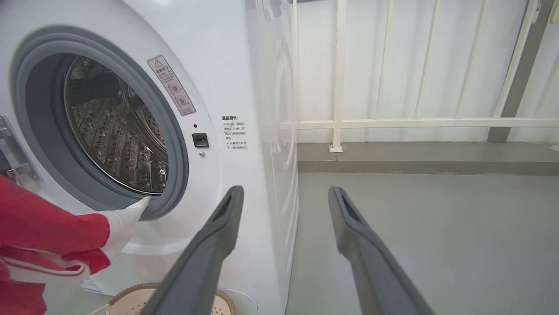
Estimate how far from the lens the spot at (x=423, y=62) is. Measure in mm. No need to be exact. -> roughly 1052 mm
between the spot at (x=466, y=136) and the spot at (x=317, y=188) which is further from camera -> the spot at (x=466, y=136)
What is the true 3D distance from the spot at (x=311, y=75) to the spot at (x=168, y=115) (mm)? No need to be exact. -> roughly 1027 mm
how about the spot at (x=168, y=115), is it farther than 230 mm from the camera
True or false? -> true
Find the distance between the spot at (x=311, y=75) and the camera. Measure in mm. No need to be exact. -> roughly 1171 mm
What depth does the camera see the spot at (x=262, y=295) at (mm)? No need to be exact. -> roughly 466 mm
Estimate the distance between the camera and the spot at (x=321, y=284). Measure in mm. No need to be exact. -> roughly 616 mm
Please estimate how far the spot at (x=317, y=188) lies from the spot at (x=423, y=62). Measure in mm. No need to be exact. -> roughly 831 mm
